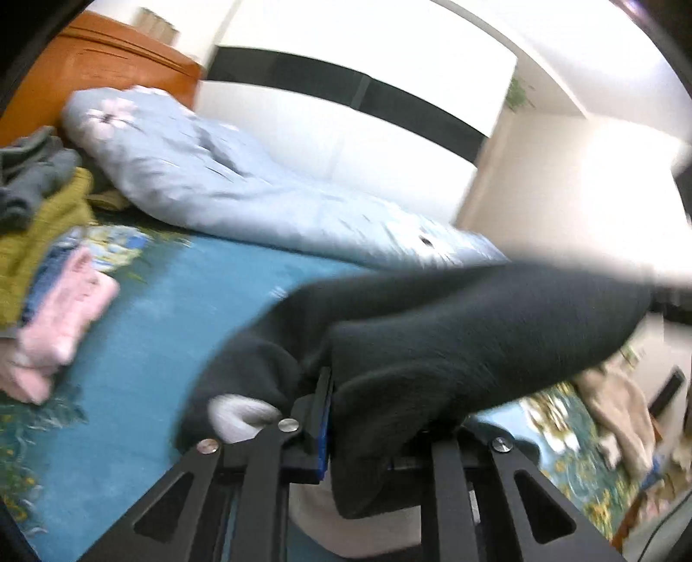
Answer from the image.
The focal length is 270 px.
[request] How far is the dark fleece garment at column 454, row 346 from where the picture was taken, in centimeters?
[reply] It's about 7.9 centimeters away.
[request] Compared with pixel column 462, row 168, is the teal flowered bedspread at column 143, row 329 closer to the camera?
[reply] yes
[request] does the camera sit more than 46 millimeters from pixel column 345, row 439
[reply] yes
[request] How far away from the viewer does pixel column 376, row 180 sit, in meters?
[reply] About 1.699 meters from the camera.
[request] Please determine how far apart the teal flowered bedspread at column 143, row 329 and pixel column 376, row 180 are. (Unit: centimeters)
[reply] Around 175.8 centimeters, point to point.
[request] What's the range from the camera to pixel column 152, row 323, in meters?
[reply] 0.250 meters, roughly.
